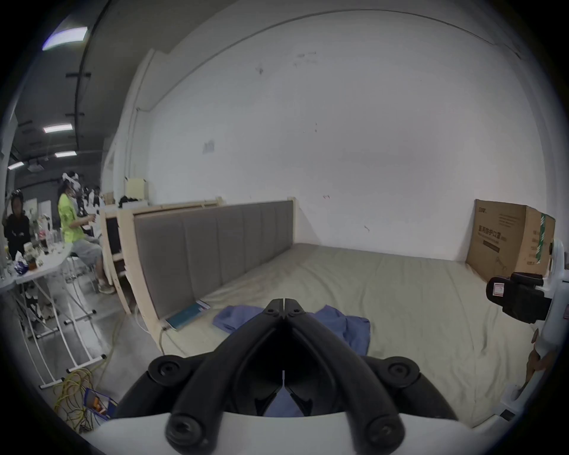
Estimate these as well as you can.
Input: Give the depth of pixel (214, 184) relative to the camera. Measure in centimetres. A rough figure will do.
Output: 178
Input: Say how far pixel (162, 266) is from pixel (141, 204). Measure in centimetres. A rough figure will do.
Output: 330
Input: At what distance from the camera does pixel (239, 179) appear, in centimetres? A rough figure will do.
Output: 162
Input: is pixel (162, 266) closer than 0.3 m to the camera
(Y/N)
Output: N.
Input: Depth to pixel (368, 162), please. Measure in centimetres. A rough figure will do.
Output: 108
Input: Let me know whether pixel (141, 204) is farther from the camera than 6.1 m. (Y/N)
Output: N.
